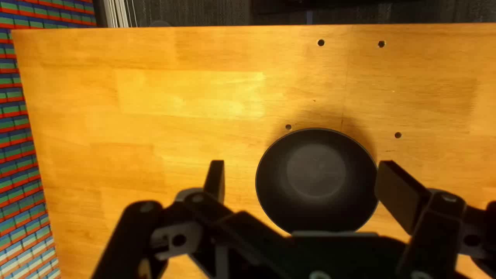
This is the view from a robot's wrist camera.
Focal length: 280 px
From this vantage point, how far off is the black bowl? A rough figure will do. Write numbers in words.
forty-eight centimetres
